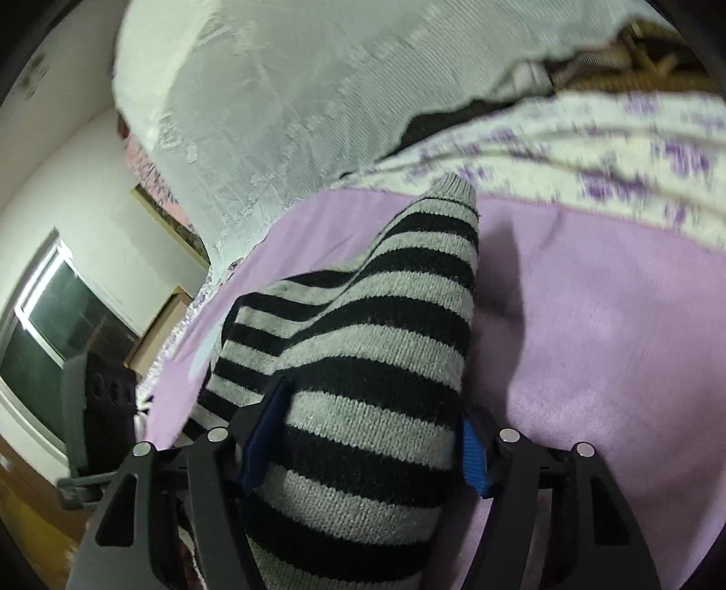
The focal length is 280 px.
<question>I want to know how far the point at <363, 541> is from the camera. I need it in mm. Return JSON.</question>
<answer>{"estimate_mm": 61}</answer>
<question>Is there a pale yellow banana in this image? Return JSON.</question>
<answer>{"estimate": false}</answer>
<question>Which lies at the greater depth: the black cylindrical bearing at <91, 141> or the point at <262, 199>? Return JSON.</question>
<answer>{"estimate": null}</answer>
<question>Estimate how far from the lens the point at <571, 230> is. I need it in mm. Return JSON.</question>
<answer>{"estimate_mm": 116}</answer>
